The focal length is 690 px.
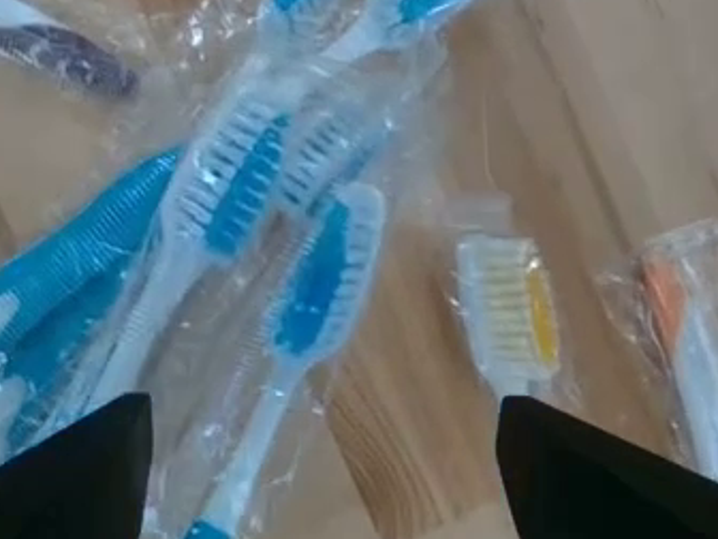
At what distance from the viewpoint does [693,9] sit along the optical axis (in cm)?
17.0

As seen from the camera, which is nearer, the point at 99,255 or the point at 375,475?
the point at 99,255

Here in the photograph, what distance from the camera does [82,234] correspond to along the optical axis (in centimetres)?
12.2

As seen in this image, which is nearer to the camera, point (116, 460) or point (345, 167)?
point (116, 460)

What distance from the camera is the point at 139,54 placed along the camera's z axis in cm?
14.0

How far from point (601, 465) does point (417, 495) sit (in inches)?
2.92

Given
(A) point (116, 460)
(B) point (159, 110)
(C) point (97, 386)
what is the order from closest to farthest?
1. (A) point (116, 460)
2. (C) point (97, 386)
3. (B) point (159, 110)

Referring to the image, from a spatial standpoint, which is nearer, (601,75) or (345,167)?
(345,167)

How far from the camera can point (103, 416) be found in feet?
0.295

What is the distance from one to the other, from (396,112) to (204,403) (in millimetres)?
72

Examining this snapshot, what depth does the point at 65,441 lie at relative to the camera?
0.080 metres

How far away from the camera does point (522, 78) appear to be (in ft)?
0.525

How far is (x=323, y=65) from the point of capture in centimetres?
13.4

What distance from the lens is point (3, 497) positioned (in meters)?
0.065

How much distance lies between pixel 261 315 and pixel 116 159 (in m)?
0.044

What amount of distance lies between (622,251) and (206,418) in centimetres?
9.9

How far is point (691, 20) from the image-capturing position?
169 mm

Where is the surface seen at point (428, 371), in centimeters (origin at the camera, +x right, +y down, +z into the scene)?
(1.4, 2.2, 15.2)

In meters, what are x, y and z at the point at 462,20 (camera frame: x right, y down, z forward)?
(0.022, -0.054, 0.157)

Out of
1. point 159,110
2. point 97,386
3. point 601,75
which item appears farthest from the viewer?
point 601,75

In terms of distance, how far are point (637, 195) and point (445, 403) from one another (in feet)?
0.208

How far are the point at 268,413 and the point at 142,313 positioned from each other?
0.037 metres

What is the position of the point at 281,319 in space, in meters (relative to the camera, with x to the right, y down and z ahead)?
(-0.013, 0.008, 0.111)
